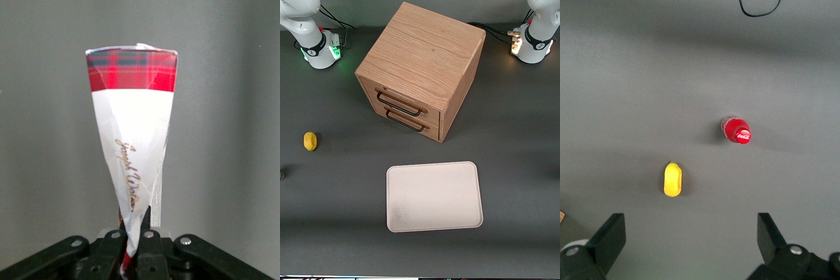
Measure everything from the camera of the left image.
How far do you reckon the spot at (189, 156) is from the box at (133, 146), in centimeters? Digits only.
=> 41.3
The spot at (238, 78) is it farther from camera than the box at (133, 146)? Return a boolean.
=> true
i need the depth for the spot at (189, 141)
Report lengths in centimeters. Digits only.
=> 50.7
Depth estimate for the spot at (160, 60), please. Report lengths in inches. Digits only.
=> 4.6
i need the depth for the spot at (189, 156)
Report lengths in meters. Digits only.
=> 0.511
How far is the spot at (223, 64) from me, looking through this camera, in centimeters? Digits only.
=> 47.9
